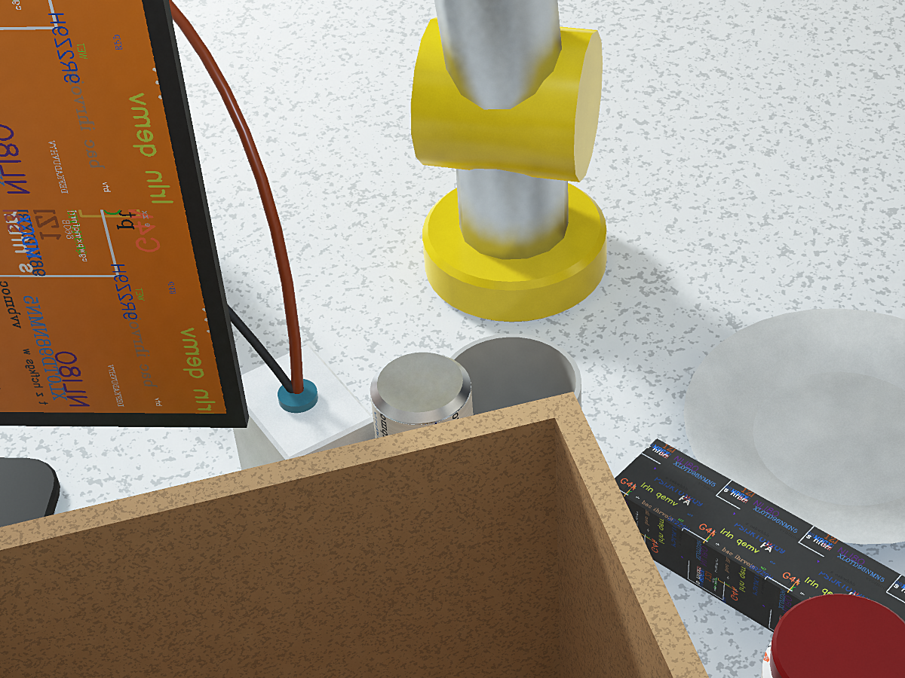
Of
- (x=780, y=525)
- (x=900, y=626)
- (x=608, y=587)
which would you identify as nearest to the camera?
(x=608, y=587)

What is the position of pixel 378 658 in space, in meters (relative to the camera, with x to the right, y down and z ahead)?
(-0.036, 0.155, 0.836)

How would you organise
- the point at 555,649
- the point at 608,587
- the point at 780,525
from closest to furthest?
the point at 608,587 → the point at 555,649 → the point at 780,525

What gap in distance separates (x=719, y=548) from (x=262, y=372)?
269mm

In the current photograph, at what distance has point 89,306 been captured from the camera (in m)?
0.84

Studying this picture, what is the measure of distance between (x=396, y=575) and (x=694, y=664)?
0.18m

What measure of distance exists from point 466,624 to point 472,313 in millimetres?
332

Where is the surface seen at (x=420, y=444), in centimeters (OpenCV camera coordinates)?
(-1.4, 4.6, 75.0)

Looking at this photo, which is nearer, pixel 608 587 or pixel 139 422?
pixel 608 587

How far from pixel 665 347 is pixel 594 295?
6.7 centimetres

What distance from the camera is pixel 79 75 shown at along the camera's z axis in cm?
74.7

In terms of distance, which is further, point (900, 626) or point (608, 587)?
point (900, 626)

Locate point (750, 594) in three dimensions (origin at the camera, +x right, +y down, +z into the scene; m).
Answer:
(0.160, 0.138, 0.931)

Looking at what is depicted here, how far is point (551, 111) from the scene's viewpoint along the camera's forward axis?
40.46 inches

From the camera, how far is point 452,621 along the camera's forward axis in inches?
32.75

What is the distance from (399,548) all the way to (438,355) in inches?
6.15

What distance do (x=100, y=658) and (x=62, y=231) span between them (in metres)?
0.20

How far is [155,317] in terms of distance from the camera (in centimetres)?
84.2

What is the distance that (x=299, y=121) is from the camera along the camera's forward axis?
130.8cm

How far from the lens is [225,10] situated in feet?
4.69

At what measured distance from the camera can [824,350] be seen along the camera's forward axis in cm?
108.1

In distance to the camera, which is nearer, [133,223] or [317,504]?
[317,504]

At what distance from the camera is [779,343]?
3.550ft
